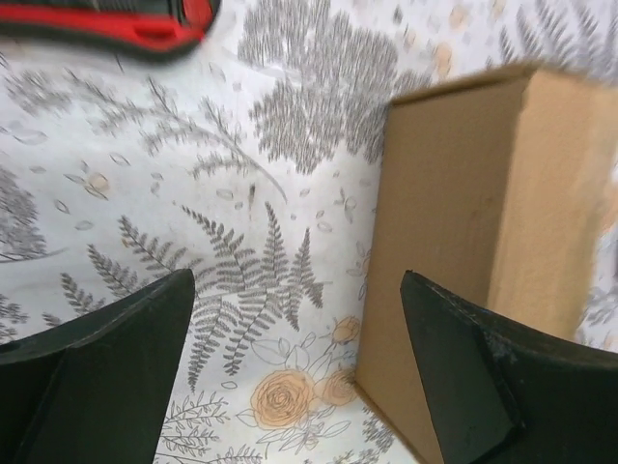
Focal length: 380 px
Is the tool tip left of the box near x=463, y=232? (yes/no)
Yes
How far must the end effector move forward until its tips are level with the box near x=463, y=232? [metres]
0.021 m or so.
